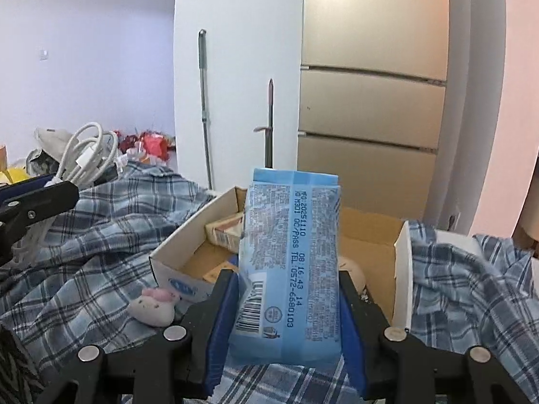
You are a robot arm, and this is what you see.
Which way along the image's horizontal axis does the fridge at (373, 50) need to go to meet the blue tissue pack? Reply with left or right.
left
if the fingers only open to 2.9 inches, is the blue tissue pack too wide for them? (yes/no)
no
With respect to the blue tissue pack, where is the fridge at (373, 50) in depth from the camera: farther or closer?
farther
If the blue tissue pack is your reference, is the fridge at (373, 50) up or down in this image?
up
